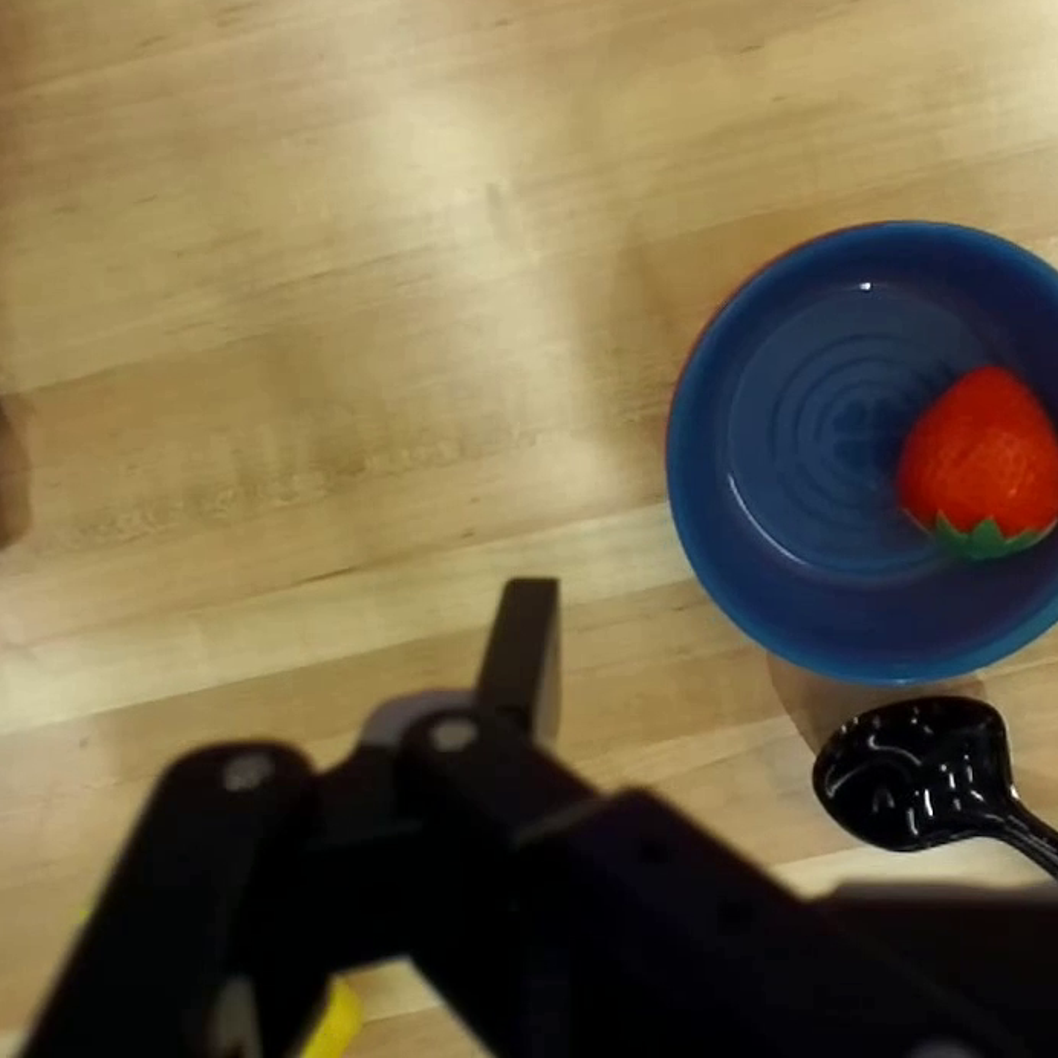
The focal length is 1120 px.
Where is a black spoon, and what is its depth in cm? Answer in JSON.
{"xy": [919, 775], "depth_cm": 34.5}
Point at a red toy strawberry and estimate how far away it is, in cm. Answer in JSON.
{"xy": [986, 454], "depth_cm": 28.5}
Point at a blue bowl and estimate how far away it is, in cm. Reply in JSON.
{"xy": [820, 418], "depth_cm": 32.2}
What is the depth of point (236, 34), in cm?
31.5
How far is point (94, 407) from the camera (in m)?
0.34
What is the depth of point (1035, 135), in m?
0.32
